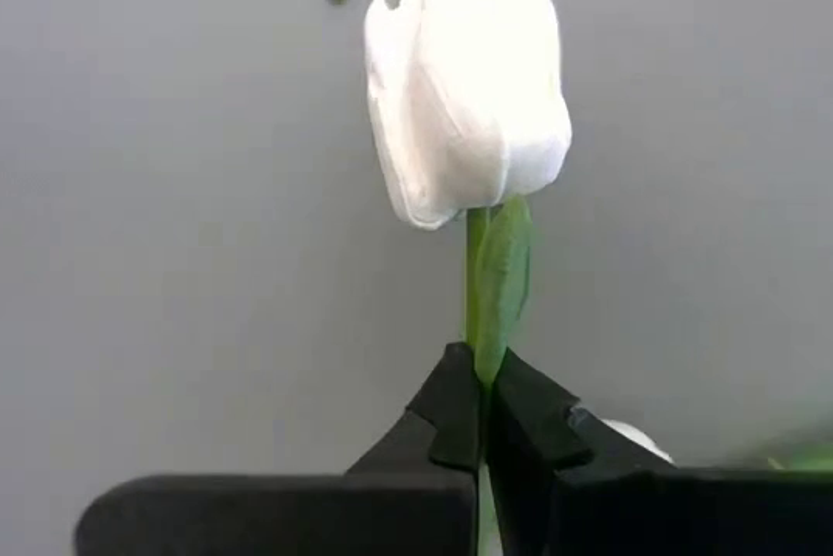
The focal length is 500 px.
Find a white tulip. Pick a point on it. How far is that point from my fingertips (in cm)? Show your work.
Where the fingertips would meet: pixel (471, 370), depth ≈ 11.0 cm
White tulip: pixel (468, 104), depth ≈ 7.7 cm
Ahead = object depth - fingertip depth = 7.7 - 11.0 = -3.3 cm
Right of the fingertips ≈ -0.4 cm
Down from the fingertips ≈ -4.6 cm
Distance = √(ahead² + right² + down²) = √((-3.3)² + (-0.4)² + (-4.6)²) = 5.7 cm
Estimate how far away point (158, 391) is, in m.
0.15
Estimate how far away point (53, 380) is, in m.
0.15
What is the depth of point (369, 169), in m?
0.14
